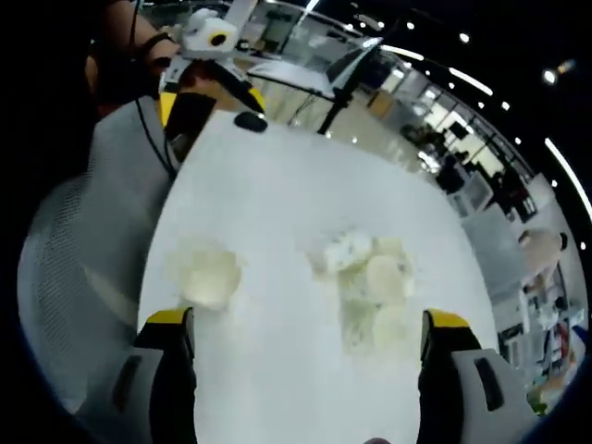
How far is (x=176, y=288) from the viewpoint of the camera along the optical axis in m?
0.215

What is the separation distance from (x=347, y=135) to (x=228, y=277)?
3286mm

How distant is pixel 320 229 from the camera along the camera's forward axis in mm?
381

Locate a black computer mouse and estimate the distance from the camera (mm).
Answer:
(250, 120), 473 mm

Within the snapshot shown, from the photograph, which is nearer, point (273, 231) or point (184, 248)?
point (184, 248)

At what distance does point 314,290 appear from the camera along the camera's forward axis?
0.992 ft

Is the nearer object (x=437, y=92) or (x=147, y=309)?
(x=147, y=309)

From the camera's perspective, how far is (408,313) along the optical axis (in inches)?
13.75

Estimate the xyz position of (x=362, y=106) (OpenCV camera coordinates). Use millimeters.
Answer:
(1624, -3375, 4722)

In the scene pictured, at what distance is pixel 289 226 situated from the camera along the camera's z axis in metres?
0.355

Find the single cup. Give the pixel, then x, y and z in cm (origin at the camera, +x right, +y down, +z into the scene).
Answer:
(208, 275), at (-9.2, 4.8, 16.8)

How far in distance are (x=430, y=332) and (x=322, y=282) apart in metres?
0.249

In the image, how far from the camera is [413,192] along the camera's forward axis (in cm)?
69.9

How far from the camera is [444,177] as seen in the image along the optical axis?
3.498m

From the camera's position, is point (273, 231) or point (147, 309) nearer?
point (147, 309)

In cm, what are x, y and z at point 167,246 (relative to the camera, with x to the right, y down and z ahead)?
(-20.4, 3.2, 23.9)

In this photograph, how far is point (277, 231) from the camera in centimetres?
33.7

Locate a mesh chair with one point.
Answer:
(74,269)

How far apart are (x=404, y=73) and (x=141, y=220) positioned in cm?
643.0

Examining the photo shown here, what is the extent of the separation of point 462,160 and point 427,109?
70.74 inches
